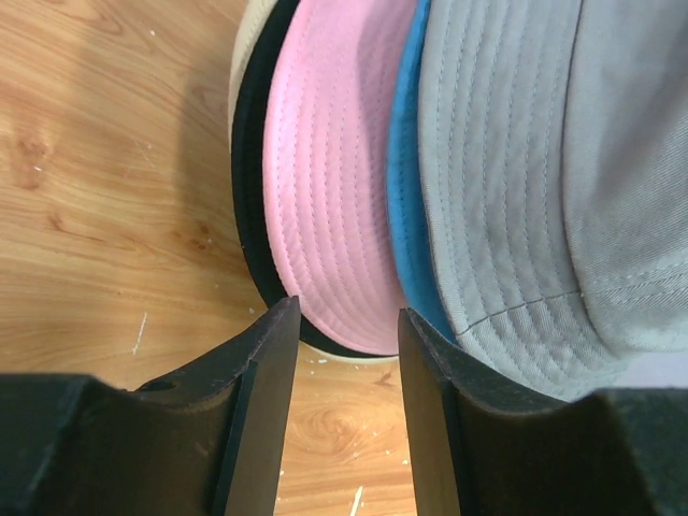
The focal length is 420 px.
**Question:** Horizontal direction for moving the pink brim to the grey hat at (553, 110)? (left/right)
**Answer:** right

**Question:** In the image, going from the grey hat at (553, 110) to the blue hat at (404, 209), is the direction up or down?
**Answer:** down

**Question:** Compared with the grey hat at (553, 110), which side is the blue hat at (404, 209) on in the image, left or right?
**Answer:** left

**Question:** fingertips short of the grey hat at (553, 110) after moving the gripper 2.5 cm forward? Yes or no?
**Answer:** yes

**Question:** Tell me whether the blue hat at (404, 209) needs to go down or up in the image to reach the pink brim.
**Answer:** up

